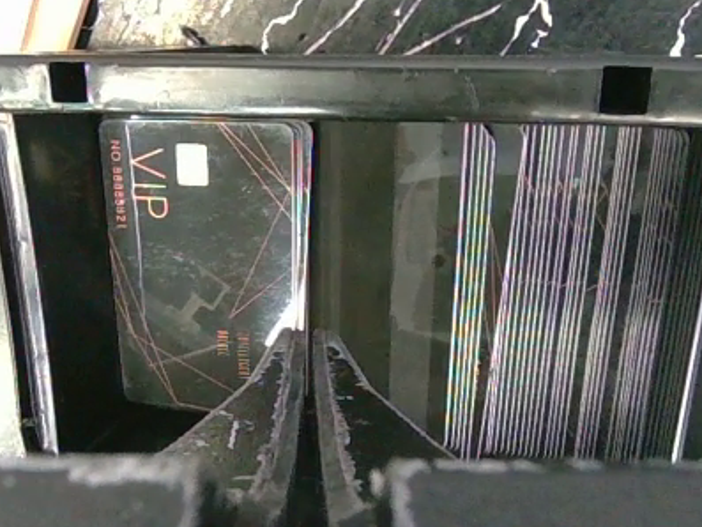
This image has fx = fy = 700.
Tell me how far into the scene point (384, 209) sits, measured from the camera. [cm] No need to be exact. Don't use digits.
Eighteen centimetres

Determine the distance from point (384, 209) to point (69, 129). [cm] No need to be exact. Don't use digits.
Eight centimetres

Out of point (614, 441) and point (686, 66), which one is the farther away?
Point (614, 441)

please estimate depth for point (69, 129)
[cm] No need to be exact. Don't use digits.
Seventeen centimetres

Is point (695, 232) less than 30 centimetres from the camera?
Yes

